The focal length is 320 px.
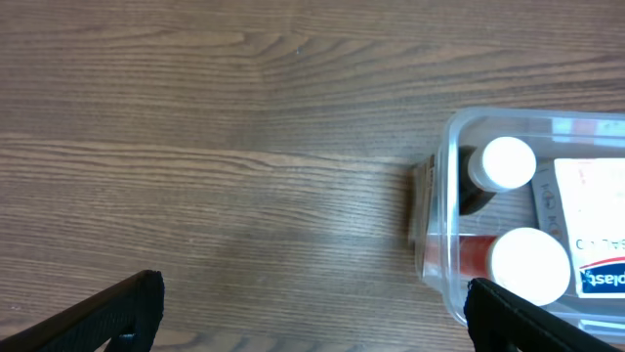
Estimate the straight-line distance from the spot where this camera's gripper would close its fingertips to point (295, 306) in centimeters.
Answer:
19.2

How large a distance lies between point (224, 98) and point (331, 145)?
0.371 ft

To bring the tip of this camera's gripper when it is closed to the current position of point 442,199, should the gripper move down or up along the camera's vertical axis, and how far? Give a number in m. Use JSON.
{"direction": "up", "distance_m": 0.020}

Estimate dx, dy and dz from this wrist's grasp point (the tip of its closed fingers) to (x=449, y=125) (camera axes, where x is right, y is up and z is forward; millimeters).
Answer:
(86, 66, 103)

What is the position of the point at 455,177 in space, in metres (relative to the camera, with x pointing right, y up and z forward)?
(0.085, 0.000, 0.190)

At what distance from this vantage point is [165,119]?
30.1 centimetres

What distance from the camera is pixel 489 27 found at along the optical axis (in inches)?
12.47

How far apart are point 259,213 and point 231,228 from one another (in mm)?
27

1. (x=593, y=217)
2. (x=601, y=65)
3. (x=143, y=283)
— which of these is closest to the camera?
(x=143, y=283)

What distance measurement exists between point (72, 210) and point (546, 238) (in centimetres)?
35.7

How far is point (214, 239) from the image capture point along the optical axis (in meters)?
0.28

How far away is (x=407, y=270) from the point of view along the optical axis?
0.902 ft

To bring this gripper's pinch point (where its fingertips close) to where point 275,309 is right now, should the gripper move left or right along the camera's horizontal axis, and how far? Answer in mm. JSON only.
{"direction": "left", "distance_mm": 32}

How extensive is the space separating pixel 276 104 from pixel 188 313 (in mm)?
202

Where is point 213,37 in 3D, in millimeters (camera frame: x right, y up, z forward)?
(-101, 140, 317)

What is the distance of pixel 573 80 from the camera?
0.31 m

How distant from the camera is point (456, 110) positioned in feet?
0.99

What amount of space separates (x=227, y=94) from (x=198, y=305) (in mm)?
194

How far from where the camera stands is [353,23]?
0.32 metres

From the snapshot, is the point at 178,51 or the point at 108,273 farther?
the point at 178,51

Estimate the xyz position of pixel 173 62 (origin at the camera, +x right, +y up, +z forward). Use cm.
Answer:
(-13.9, 11.4, 31.2)

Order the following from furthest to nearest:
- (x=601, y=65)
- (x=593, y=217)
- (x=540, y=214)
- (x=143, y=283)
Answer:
(x=601, y=65)
(x=540, y=214)
(x=593, y=217)
(x=143, y=283)

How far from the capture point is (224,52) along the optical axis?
31.4 centimetres

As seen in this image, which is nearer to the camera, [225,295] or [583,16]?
[225,295]

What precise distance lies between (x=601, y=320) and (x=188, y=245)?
1.010 feet

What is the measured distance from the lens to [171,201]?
0.29 meters

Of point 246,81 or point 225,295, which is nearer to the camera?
point 225,295
